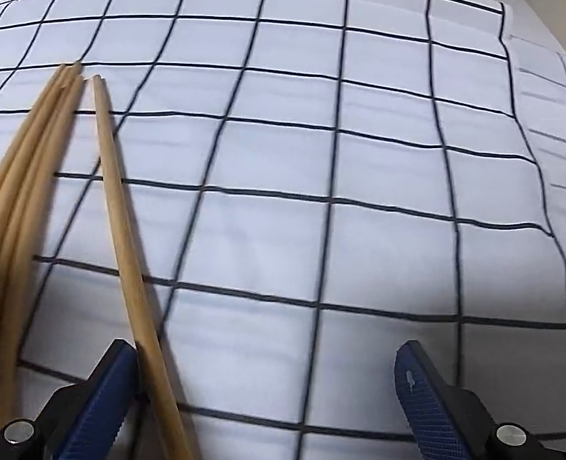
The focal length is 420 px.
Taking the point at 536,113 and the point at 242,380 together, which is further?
the point at 536,113

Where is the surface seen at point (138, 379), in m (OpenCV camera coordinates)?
(-0.041, 0.043, 0.109)

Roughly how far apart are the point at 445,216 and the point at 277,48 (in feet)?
0.389

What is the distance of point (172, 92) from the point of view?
0.593ft

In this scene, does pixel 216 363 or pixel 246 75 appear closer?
pixel 216 363

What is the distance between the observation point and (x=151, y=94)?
0.180 metres

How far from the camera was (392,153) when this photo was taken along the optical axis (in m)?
0.162

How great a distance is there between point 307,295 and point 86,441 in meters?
0.077

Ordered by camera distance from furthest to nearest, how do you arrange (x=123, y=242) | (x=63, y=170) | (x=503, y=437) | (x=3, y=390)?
(x=63, y=170) → (x=123, y=242) → (x=3, y=390) → (x=503, y=437)

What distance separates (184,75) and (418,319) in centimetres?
15.0

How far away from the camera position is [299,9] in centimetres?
20.6

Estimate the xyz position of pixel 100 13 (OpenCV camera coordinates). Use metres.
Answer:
(-0.107, -0.131, 0.209)

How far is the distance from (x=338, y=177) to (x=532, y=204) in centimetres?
8.1

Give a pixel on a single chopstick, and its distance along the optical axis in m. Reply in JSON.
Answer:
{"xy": [130, 256], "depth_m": 0.131}

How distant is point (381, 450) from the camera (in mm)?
103

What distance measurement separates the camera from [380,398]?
0.111m

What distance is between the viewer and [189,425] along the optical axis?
4.17 inches

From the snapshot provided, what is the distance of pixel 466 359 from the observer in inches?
4.58
